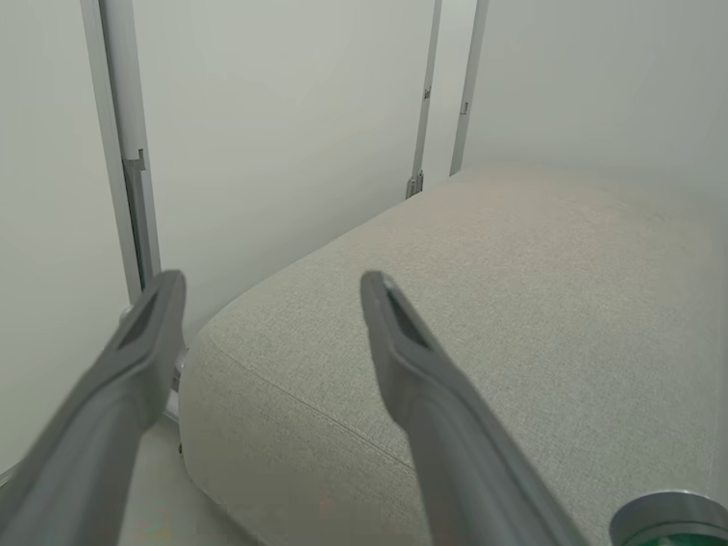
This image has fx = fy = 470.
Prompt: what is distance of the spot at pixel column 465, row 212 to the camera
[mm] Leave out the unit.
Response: 871

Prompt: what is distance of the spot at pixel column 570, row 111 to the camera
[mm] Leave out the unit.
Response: 1300

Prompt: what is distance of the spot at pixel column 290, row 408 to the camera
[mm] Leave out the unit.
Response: 480

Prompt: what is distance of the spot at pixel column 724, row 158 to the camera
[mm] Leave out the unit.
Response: 1178

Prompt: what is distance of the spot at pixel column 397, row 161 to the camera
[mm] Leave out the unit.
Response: 1487

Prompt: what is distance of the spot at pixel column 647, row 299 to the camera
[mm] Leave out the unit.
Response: 654

